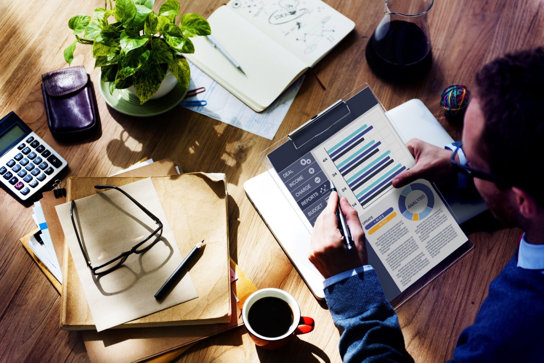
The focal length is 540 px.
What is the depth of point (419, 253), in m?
0.784
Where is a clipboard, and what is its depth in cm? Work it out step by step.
Location: (349, 166)
Edge pixels: (310, 119), (406, 299)
Span in pixels = sqrt((406 - 310)^2 + (299 - 119)^2) = 204 px
Physical span: about 29.5 cm
Distance = focal length * physical span / span in pixels = 540 * 29.5 / 204 = 78.1 cm
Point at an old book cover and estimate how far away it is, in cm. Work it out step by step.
Location: (187, 227)
Edge pixels: (62, 328), (227, 210)
Span in pixels = sqrt((227 - 62)^2 + (328 - 210)^2) = 203 px
Physical span: about 29.2 cm
Distance = focal length * physical span / span in pixels = 540 * 29.2 / 203 = 77.7 cm
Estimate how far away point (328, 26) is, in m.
0.945
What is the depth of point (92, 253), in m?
0.768
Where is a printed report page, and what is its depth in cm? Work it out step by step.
Location: (374, 196)
Edge pixels: (317, 145), (446, 256)
Span in pixels = sqrt((446 - 317)^2 + (256 - 145)^2) = 170 px
Physical span: about 24.7 cm
Distance = focal length * physical span / span in pixels = 540 * 24.7 / 170 = 78.5 cm
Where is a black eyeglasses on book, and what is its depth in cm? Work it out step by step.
Location: (126, 253)
Edge pixels: (85, 257), (158, 218)
Span in pixels = sqrt((158 - 85)^2 + (257 - 218)^2) = 83 px
Physical span: about 11.7 cm
Distance = focal length * physical span / span in pixels = 540 * 11.7 / 83 = 76.1 cm
